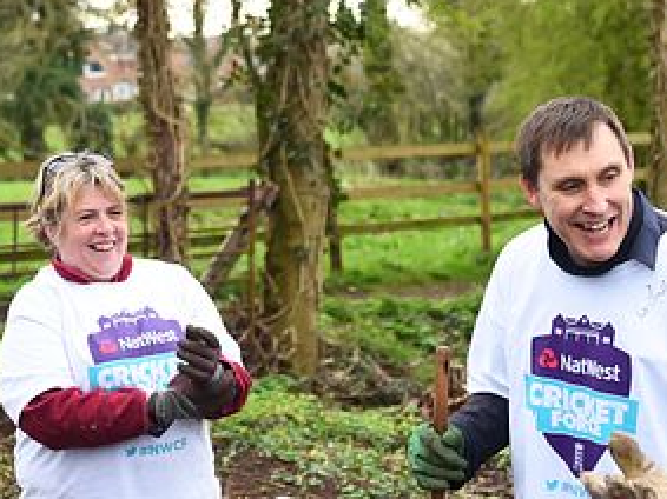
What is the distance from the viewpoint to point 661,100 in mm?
11848

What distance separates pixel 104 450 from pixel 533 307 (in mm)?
1020

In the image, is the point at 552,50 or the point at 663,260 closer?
the point at 663,260

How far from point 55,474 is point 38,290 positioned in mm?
428

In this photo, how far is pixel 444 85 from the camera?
28830mm

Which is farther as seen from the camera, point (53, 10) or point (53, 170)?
point (53, 10)

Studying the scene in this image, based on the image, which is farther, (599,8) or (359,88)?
(599,8)

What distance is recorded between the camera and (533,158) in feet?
9.60

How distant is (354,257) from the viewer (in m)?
16.0

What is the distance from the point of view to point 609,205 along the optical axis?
2.82 m

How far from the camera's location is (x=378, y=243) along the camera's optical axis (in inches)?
661

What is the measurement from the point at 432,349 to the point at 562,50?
448 inches

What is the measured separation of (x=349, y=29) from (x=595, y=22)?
11981 millimetres

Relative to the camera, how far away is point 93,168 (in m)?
3.40

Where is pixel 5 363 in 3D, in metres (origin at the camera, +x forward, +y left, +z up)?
(3.30, 0.76, -0.26)

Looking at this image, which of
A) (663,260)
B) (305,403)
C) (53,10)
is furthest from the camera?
(53,10)

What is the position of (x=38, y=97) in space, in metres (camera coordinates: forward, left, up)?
(25.49, 5.24, 2.70)

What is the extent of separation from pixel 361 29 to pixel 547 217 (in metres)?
7.19

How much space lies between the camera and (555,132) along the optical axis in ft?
9.47

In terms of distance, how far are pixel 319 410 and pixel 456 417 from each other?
5.50 meters

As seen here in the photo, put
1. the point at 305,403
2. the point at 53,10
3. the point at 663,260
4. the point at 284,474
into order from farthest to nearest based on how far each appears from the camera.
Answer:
1. the point at 53,10
2. the point at 305,403
3. the point at 284,474
4. the point at 663,260

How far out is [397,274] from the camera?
15074 mm

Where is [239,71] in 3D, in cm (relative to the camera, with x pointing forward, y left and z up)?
(997, 65, 123)
